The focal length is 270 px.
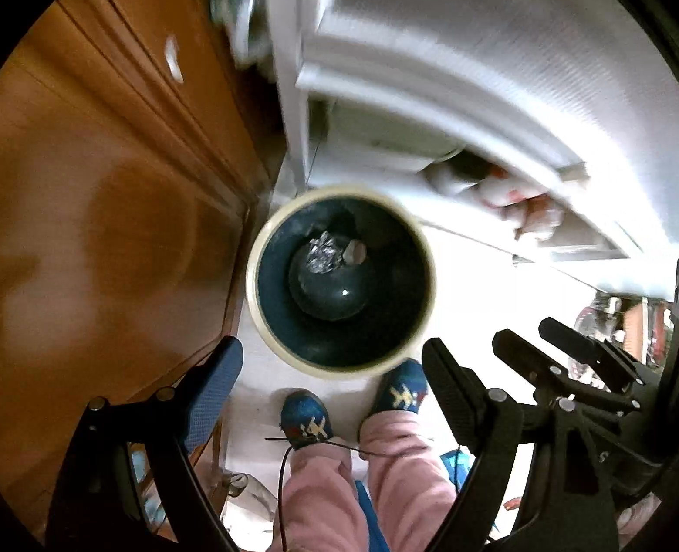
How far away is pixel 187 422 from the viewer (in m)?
0.06

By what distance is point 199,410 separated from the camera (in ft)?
0.23

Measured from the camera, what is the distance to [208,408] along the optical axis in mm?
76

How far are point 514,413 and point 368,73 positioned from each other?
20.0 centimetres

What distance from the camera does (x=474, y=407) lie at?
6.7 cm

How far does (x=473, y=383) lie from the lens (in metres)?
0.08

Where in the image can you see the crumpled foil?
(321, 255)

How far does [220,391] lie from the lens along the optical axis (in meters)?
0.09

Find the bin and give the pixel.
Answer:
(258, 261)

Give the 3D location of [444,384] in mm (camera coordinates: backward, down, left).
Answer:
(-84, 39, -37)

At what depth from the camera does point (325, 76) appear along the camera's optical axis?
5.89 inches

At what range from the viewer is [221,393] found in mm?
87

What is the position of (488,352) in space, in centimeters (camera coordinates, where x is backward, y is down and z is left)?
(-56.7, 19.0, -36.6)
